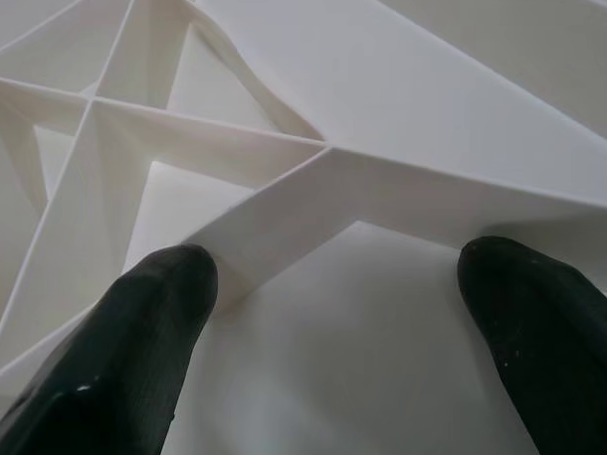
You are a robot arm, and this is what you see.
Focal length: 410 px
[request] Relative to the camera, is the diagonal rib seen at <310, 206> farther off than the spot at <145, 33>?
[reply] Nope.
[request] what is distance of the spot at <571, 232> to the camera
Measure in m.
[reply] I'd say 0.09 metres.
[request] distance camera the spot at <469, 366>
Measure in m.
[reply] I'd say 0.09 metres.
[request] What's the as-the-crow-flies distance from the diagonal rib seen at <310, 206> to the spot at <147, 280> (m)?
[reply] Somewhere around 0.04 metres.
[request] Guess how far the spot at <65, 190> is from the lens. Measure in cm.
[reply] Close to 10 centimetres.
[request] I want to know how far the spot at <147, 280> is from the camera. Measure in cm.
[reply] 7 centimetres from the camera.
